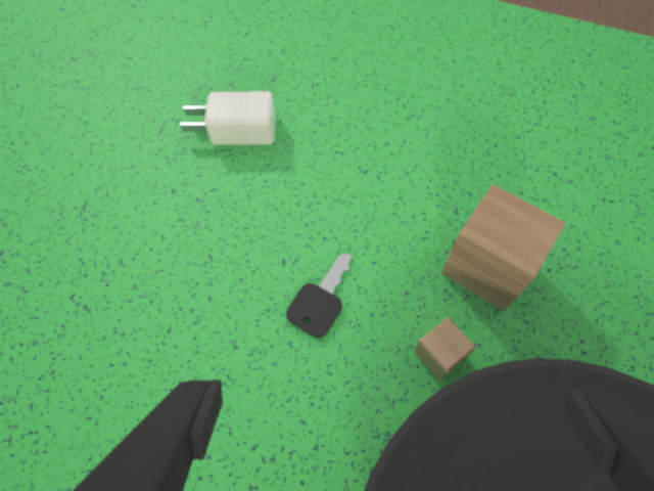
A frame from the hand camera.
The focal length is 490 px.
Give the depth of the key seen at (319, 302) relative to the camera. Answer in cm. The key seen at (319, 302) sits about 24.7 cm away.
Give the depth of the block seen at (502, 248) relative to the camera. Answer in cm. The block seen at (502, 248) sits about 21.4 cm away.
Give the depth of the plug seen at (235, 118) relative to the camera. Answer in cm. The plug seen at (235, 118) sits about 27.8 cm away.
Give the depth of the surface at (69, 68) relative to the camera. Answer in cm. The surface at (69, 68) sits about 33.0 cm away.
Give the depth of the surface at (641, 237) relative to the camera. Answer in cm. The surface at (641, 237) sits about 26.3 cm away.
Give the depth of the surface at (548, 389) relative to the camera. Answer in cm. The surface at (548, 389) sits about 20.2 cm away.
